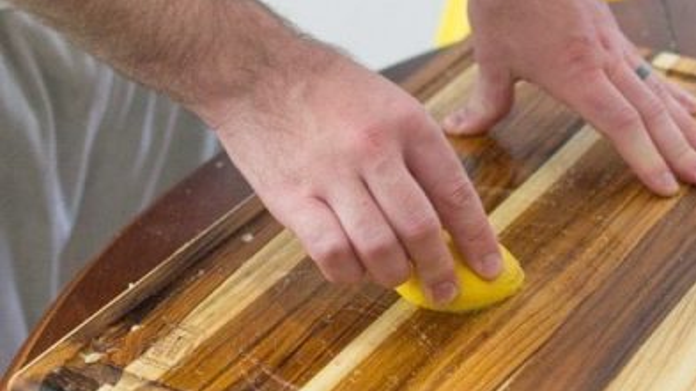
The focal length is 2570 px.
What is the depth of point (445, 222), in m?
1.532
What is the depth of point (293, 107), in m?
1.531
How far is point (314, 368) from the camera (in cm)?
150.3
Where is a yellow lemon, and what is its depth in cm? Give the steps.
Position in the image: (470, 285)
Edges: (402, 296), (525, 276)
Apparent span = √((525 − 402)² + (296 − 276)²) = 125 px
True span ≈ 7.4 cm
Distance from the camera = focal length × true span / apparent span = 2570 × 7.4 / 125 = 152.1 cm
